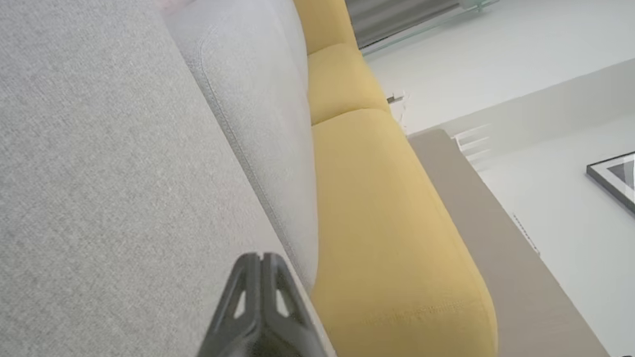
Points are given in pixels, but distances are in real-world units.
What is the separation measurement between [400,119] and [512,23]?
124.7 cm

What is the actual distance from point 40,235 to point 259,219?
0.317 m

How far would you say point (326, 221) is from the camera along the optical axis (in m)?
1.134

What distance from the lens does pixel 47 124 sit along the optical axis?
0.619 feet

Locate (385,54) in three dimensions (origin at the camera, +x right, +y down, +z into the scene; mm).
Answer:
(500, -932, 3295)

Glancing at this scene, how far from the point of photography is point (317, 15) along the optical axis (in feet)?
9.066

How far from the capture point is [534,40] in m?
2.532

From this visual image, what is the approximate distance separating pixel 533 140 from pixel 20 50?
2.296 meters

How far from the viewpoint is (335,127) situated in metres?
1.687

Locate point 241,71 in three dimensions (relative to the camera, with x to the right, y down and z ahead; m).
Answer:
(-0.135, -0.187, 0.720)

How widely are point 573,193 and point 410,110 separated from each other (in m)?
0.882

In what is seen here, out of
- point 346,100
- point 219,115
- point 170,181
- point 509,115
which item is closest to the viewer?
point 170,181

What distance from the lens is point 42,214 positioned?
166 mm

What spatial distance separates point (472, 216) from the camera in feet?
4.790

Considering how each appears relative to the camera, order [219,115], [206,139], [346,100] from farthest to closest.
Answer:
[346,100]
[219,115]
[206,139]

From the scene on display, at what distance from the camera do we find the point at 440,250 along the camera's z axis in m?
0.940

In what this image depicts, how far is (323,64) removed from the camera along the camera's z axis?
8.157 feet

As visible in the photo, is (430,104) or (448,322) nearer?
(448,322)

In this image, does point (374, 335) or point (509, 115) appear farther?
point (509, 115)

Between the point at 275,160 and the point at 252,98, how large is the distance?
116 mm

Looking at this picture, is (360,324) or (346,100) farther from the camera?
(346,100)

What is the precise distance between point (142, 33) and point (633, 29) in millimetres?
2623

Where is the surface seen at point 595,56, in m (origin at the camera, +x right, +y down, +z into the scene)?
(1.303, -0.571, 2.142)
